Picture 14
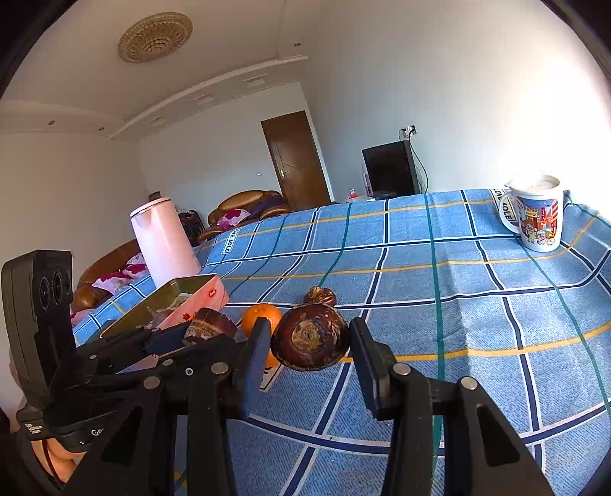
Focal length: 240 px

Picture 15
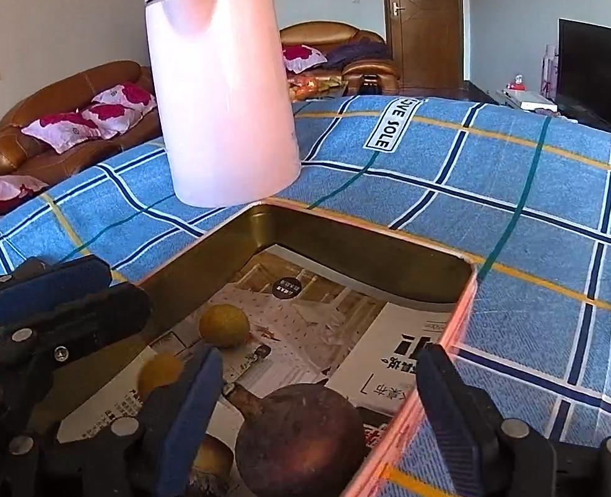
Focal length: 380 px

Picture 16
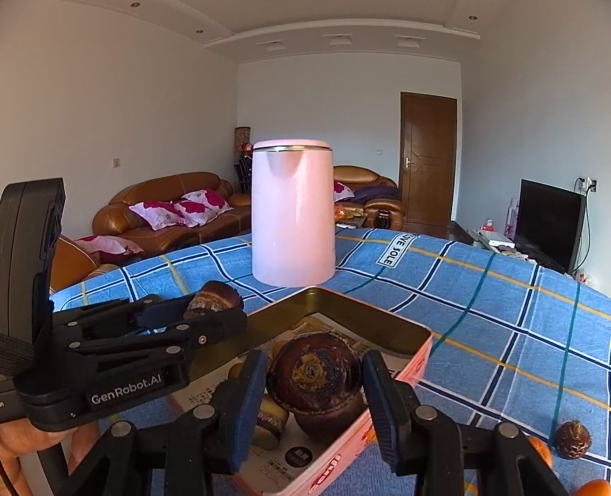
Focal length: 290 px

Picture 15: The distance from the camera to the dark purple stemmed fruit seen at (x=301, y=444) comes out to 4 inches.
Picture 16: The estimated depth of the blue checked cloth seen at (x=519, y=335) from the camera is 11 inches.
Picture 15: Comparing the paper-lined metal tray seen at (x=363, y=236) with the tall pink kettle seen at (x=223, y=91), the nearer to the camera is the paper-lined metal tray.
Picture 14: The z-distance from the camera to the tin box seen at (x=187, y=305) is 11 inches.
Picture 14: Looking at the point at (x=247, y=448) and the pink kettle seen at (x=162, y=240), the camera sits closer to the point at (x=247, y=448).
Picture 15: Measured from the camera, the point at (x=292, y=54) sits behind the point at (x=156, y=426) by 122 inches.
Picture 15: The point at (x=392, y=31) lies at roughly 143 inches from the camera.
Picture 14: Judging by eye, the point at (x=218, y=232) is 132 inches from the camera.
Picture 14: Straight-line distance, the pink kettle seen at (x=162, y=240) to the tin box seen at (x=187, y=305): 11 inches.
